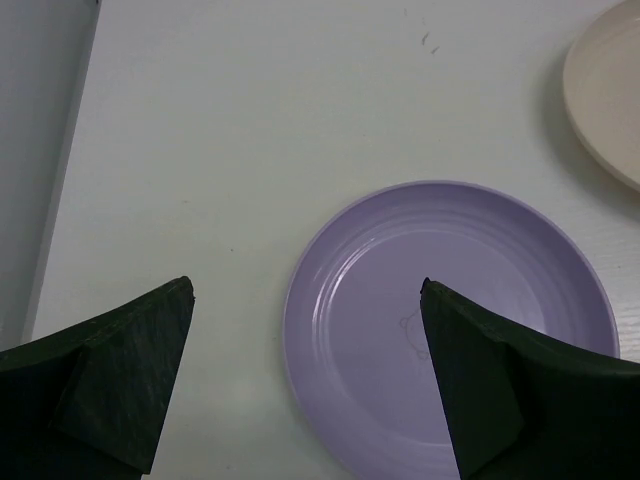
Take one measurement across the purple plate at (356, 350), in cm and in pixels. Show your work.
True span ~ 19.8 cm
Edge pixels: (306, 416), (554, 226)
Span in pixels = sqrt((554 - 306)**2 + (416 - 226)**2) = 312 px
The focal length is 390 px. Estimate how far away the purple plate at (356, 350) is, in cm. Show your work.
Depth = focal length * true span / span in pixels = 390 * 19.8 / 312 = 24.8 cm
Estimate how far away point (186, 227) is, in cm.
32.5
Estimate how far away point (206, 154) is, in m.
0.35
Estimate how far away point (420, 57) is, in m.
0.34
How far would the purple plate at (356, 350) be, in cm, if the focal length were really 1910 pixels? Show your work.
Depth = focal length * true span / span in pixels = 1910 * 19.8 / 312 = 121.2 cm
